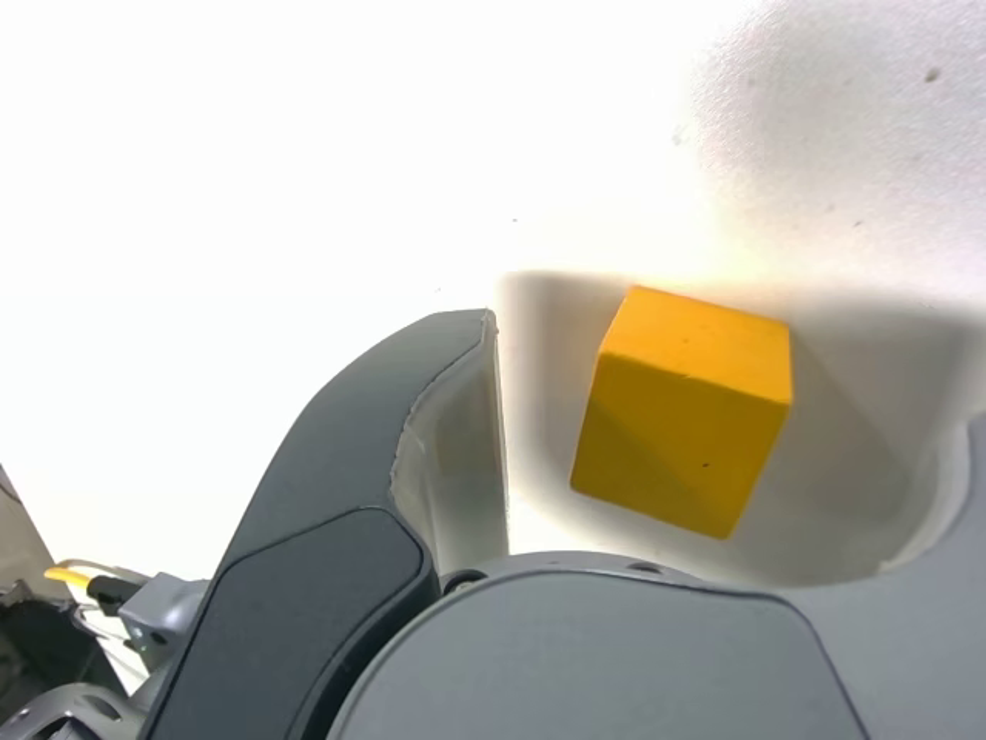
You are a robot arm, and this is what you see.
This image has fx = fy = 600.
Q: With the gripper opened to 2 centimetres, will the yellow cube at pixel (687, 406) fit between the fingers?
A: No
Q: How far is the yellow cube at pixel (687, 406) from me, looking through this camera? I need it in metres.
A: 0.127 metres.
